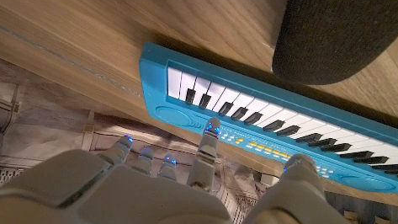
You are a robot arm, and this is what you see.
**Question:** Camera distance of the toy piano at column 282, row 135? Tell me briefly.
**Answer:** About 10.4 inches.

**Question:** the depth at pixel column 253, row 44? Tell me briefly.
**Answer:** Approximately 7.2 inches.

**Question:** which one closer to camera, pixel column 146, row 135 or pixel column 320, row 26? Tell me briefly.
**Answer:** Going with pixel column 320, row 26.

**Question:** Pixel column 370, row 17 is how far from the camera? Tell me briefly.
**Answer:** 3.9 inches from the camera.

